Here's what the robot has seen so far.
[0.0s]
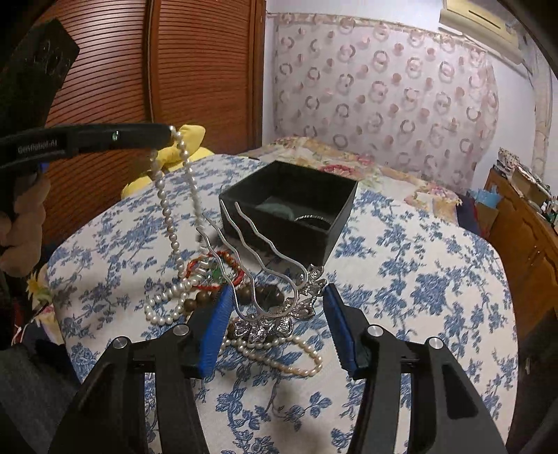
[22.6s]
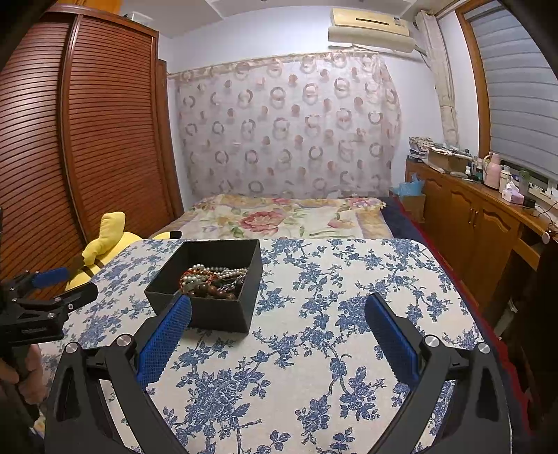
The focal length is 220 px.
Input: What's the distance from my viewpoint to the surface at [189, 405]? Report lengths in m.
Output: 0.147 m
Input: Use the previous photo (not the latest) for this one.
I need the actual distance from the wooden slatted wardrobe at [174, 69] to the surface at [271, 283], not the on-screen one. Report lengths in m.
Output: 1.019 m
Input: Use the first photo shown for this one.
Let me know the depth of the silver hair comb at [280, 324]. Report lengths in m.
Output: 0.120 m
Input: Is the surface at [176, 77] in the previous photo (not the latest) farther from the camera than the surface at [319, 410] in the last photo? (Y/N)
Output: Y
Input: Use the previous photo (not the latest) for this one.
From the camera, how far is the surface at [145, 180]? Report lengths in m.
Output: 0.570 m
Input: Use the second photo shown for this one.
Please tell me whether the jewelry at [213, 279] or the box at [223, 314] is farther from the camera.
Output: The jewelry
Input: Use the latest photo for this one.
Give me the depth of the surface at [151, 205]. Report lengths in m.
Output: 1.155 m
